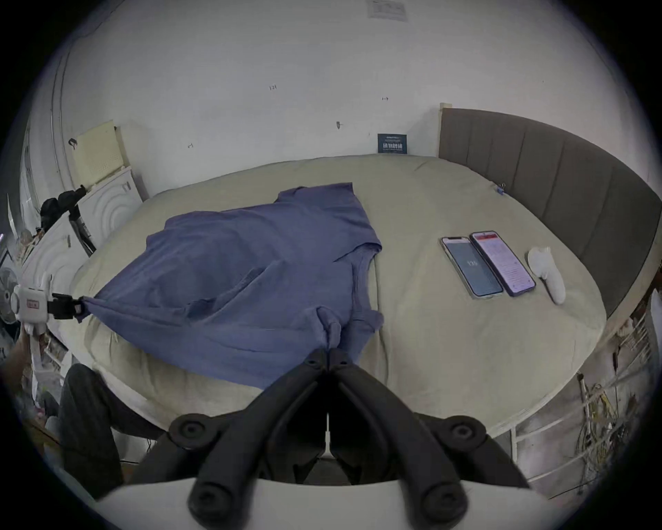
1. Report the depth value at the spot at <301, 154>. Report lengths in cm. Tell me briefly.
The camera is 102.0 cm from the spot at <301, 154>.
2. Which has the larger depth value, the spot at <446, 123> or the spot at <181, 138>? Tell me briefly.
The spot at <181, 138>, I'd say.
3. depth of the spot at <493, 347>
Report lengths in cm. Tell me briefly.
I'd estimate 18.2 cm.
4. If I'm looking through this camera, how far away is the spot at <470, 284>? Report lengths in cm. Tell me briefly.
Roughly 25.7 cm.
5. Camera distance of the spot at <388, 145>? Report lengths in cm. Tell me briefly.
Roughly 98.0 cm.
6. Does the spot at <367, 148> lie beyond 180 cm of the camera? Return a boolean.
False
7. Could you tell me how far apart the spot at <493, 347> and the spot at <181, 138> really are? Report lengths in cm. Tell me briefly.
About 168.7 cm, straight-line.
